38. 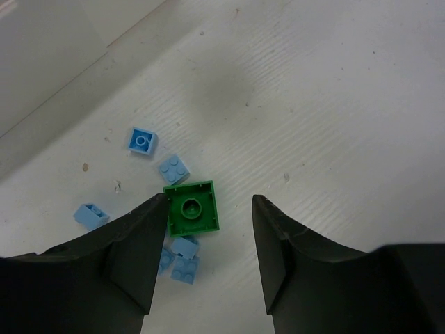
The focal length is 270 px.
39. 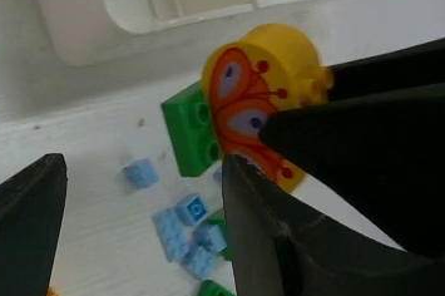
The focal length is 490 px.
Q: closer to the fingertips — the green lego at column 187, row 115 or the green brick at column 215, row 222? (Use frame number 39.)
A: green lego
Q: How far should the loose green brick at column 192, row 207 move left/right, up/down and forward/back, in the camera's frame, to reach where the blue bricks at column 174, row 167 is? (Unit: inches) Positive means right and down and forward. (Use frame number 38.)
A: -0.5, -1.0, +0.4
